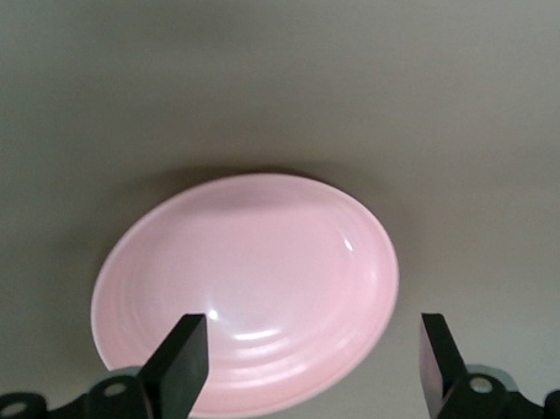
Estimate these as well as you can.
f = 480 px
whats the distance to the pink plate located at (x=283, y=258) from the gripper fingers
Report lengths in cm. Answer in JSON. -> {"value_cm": 17.1}
